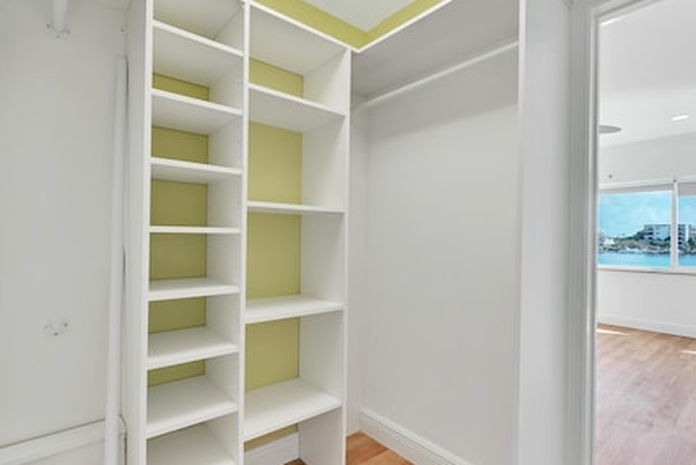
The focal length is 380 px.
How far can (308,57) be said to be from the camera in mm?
2013

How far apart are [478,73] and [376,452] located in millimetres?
2186

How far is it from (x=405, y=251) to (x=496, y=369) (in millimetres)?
802

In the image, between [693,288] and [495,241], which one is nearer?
[495,241]

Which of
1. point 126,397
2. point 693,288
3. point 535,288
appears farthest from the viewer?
point 693,288

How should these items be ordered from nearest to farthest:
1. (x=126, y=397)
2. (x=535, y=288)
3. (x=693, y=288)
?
(x=535, y=288)
(x=126, y=397)
(x=693, y=288)

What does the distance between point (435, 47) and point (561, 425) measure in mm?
1795

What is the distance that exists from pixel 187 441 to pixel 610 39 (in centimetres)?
352

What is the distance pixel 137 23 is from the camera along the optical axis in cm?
148

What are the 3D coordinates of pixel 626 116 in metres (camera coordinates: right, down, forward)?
(3.19, -1.33, 4.18)

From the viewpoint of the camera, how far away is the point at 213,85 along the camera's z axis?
182cm

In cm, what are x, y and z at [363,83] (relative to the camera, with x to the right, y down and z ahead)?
(11, -92, 236)

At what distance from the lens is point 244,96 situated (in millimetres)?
1555

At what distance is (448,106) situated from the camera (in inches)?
80.4

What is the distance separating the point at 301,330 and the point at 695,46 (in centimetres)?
337

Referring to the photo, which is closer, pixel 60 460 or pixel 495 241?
pixel 60 460

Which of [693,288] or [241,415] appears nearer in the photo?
[241,415]

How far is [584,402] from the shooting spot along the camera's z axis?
147 centimetres

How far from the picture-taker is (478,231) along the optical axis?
1.90 metres

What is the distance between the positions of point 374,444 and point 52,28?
8.50ft

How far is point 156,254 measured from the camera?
68.7 inches

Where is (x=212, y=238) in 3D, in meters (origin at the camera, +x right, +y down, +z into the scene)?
(-0.63, 0.02, 1.83)

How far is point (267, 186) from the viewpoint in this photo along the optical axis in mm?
2090
